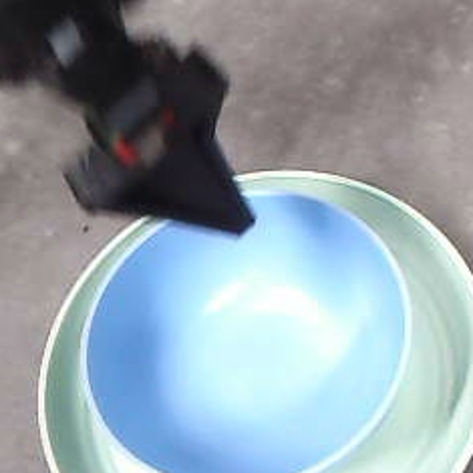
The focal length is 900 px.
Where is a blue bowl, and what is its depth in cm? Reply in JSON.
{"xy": [246, 357], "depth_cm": 42.2}
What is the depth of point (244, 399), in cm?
41.1
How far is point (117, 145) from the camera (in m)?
0.304
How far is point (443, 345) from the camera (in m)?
0.405
